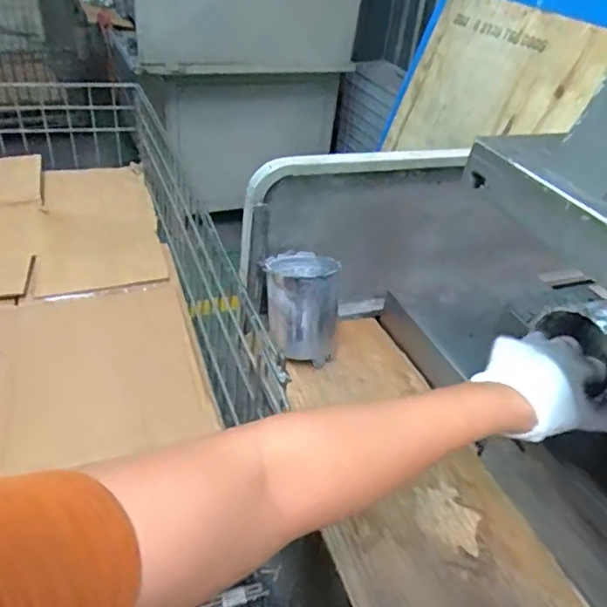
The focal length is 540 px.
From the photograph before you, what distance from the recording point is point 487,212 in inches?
31.58

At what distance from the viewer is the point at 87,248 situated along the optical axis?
1218mm

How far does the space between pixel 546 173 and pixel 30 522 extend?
1.278ft

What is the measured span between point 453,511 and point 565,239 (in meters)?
0.306

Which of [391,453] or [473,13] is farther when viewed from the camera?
[473,13]

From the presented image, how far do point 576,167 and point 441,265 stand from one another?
45.9cm

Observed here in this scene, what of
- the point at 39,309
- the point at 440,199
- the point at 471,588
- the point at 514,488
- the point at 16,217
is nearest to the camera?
the point at 471,588

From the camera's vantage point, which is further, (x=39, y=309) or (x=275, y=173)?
(x=39, y=309)

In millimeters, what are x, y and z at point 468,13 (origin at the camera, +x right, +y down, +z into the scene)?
(504, -884, 1651)

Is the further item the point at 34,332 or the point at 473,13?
the point at 473,13

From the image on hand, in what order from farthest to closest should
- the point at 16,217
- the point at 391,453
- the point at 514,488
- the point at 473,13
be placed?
the point at 473,13 > the point at 16,217 > the point at 514,488 > the point at 391,453

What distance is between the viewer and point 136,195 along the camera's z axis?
1270mm

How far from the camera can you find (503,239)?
83.9cm

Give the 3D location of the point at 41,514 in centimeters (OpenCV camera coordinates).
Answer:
(-11.3, 9.1, 23.3)

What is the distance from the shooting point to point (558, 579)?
0.487 m

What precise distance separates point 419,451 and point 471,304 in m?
0.392

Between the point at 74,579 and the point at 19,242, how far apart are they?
1121 mm

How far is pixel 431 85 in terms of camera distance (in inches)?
70.83

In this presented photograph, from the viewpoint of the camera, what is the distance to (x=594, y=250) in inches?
14.36

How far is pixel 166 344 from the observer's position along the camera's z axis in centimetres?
108.4

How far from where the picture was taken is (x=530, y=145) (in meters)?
0.430

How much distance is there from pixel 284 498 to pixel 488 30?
5.446ft

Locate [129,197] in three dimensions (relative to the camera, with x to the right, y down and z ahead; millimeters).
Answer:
(-407, -248, 1267)
